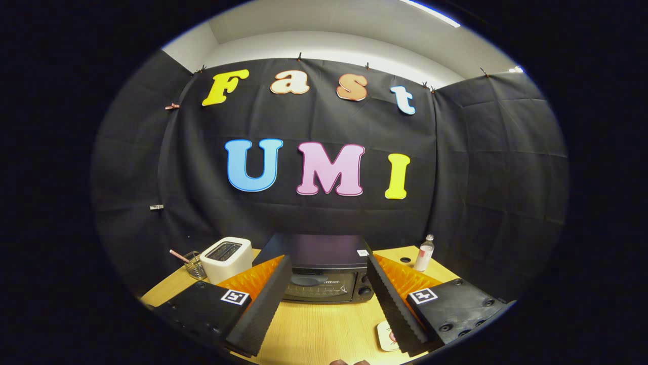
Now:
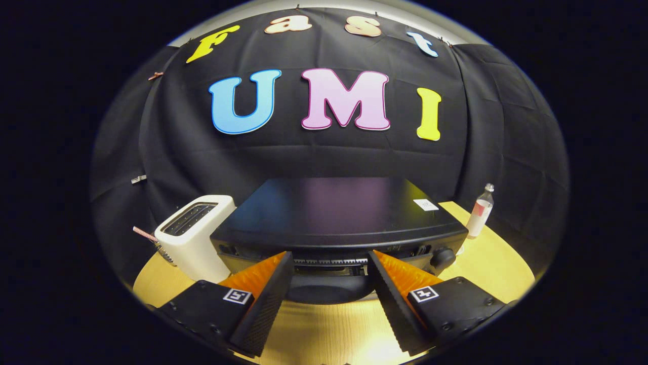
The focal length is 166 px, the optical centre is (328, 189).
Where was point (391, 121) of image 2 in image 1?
[363, 188]
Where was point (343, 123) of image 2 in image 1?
[327, 191]
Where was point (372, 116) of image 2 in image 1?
[349, 185]
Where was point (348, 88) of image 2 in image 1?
[332, 161]
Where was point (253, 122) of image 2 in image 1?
[260, 184]
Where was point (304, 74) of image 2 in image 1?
[299, 147]
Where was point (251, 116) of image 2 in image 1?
[259, 178]
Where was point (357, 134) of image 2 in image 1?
[337, 198]
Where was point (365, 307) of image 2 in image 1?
[331, 310]
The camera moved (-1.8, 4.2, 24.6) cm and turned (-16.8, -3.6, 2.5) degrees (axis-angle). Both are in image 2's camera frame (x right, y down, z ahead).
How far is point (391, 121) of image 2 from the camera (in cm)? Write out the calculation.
Same point in image 1: (363, 188)
Lens distortion: too large to triangulate
Estimated depth ≈ 61.5 cm
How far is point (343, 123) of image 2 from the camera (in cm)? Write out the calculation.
Same point in image 1: (327, 191)
Lens distortion: too large to triangulate
Estimated depth ≈ 59.6 cm
